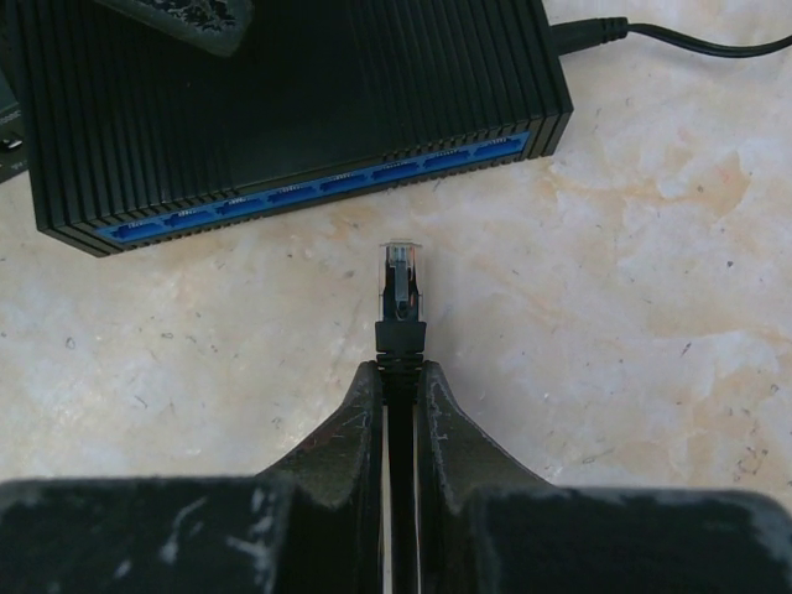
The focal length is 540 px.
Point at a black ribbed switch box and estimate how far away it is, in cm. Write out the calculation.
Pixel: (371, 95)
Edge pixels: (26, 127), (563, 127)
Apparent span = 563 - 26 = 537 px
Physical span: about 14.1 cm
Depth = focal length * physical span / apparent span = 540 * 14.1 / 537 = 14.2 cm
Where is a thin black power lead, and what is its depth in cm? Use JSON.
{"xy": [579, 36], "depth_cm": 15.2}
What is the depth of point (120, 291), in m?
0.158
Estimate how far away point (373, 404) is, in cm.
11.0
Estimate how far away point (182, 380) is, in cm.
15.4
